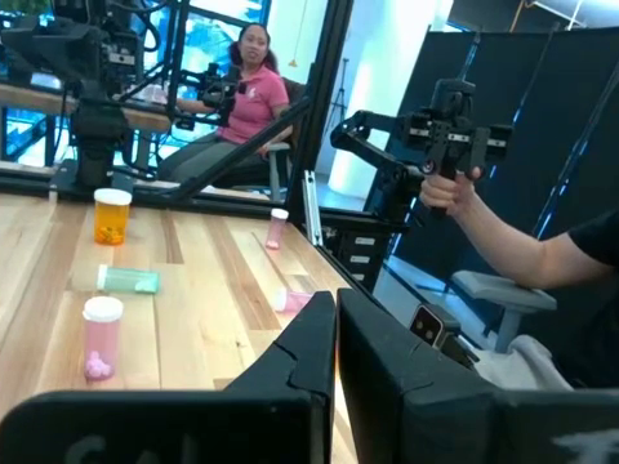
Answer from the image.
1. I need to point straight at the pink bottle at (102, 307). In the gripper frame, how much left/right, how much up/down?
Left: 157 millimeters, down: 104 millimeters
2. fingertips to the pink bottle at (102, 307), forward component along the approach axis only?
Approximately 181 millimeters
